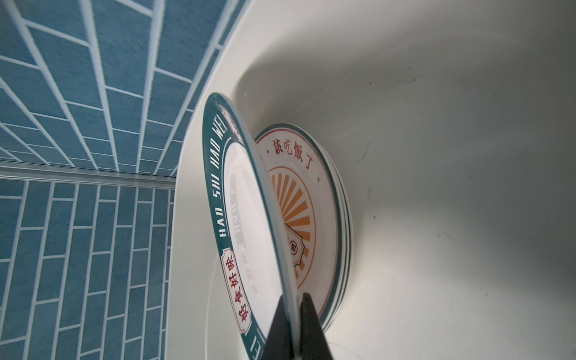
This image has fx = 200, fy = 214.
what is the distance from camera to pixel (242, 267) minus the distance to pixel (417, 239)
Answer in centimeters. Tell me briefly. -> Around 7.1 cm deeper.
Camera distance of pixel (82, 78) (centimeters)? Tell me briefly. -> Close to 21.5 cm.
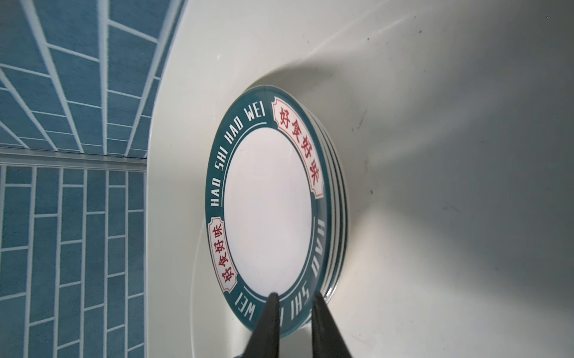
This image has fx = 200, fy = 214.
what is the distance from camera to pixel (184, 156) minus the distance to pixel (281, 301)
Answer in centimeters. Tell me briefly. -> Around 8.0 cm deeper.
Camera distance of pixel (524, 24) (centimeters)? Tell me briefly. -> Close to 7.8 cm.
